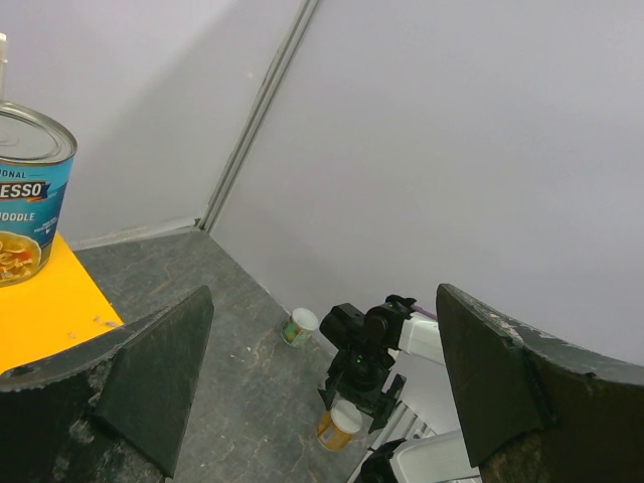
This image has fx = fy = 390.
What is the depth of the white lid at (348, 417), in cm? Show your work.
Actual size ≈ 6.2 cm
Edge pixels: (332, 407), (360, 425)
Size in pixels = √((360 - 332)² + (425 - 407)²) = 33 px
Depth = focal length · actual size / size in pixels = 390 · 6.2 / 33 = 73.3 cm
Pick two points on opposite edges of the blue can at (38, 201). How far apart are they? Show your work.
Actual size ≈ 12.3 cm
Edge pixels: (38, 113), (38, 271)
Size in pixels = 271 - 113 = 158 px
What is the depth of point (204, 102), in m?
0.858
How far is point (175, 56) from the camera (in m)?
0.728
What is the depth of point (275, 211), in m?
1.046
